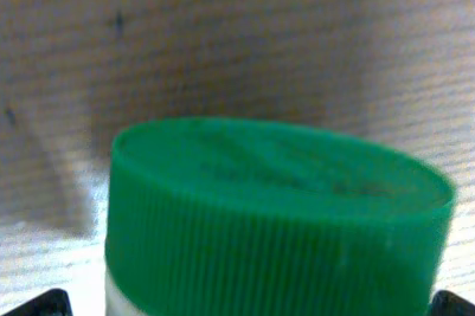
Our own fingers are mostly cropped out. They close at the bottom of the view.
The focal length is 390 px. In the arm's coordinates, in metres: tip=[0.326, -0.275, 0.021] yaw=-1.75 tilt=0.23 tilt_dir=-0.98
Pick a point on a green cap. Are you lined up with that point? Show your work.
Green cap: pixel (278, 220)
Going straight down, the gripper lands at: (227, 254)
Offset right in the image ≈ 0.003 m
Offset up in the image ≈ 0.034 m
Image right, in the arm's axes = (cos(yaw), sin(yaw)) = (cos(-1.75), sin(-1.75)) = (-0.178, -0.984)
Image up, in the arm's axes = (-sin(yaw), cos(yaw)) = (0.984, -0.178)
Move = offset right × image right + offset up × image up = 0.003 × (-0.178, -0.984) + 0.034 × (0.984, -0.178) = (0.033, -0.009) m
Target = tip + move = (0.326, -0.275) + (0.033, -0.009) = (0.359, -0.284) m
Length of the move = √(0.033² + (-0.009)²) = 0.034 m
Lined up (within 0.02 m)? 0.034 ≥ 0.02, so no
